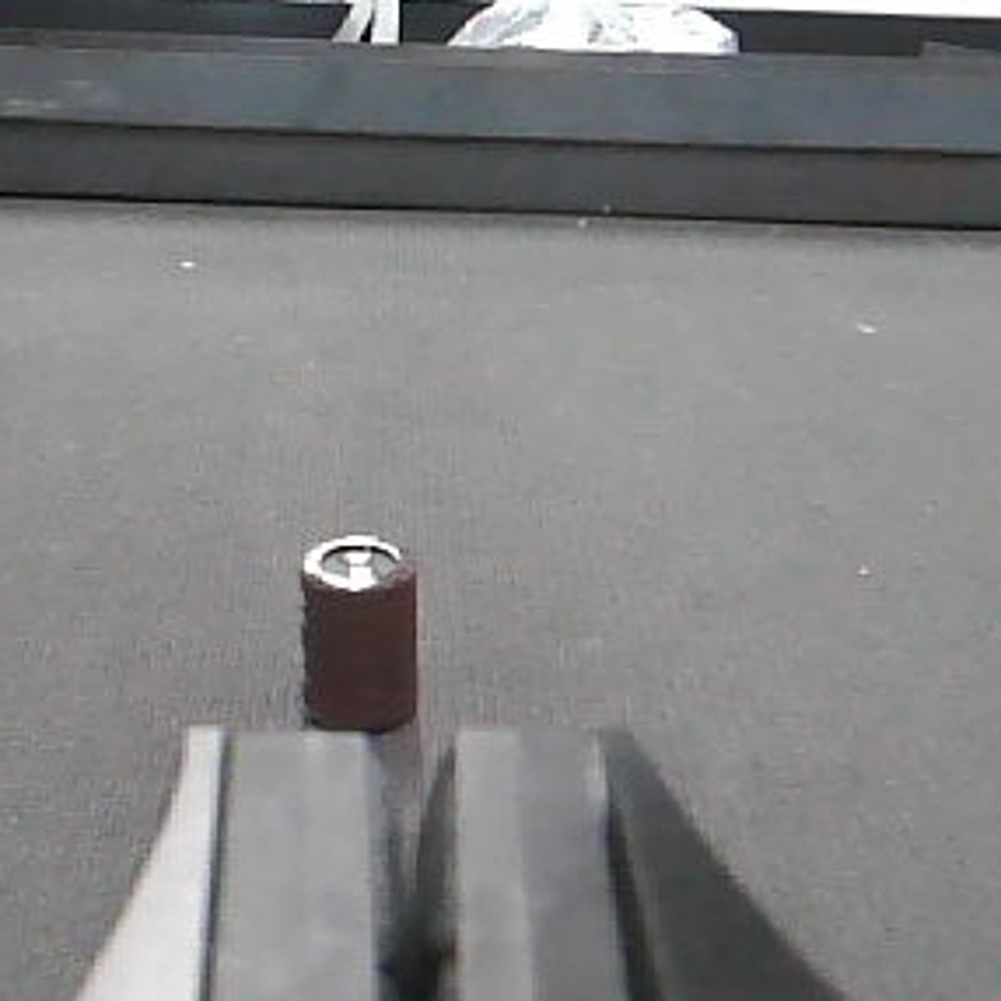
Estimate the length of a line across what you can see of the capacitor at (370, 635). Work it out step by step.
Actual size ≈ 2.9 cm
Edges: (302, 635), (418, 635)
Size in pixels = 418 - 302 = 116 px
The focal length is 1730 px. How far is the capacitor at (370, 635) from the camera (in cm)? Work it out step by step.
Distance from the camera = focal length × actual size / size in pixels = 1730 × 2.9 / 116 = 43.2 cm
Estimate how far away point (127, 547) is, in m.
0.533
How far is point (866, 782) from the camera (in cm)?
42.5
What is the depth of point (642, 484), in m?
0.589
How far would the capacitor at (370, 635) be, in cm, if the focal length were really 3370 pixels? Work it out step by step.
Distance from the camera = focal length × actual size / size in pixels = 3370 × 2.9 / 116 = 84.2 cm
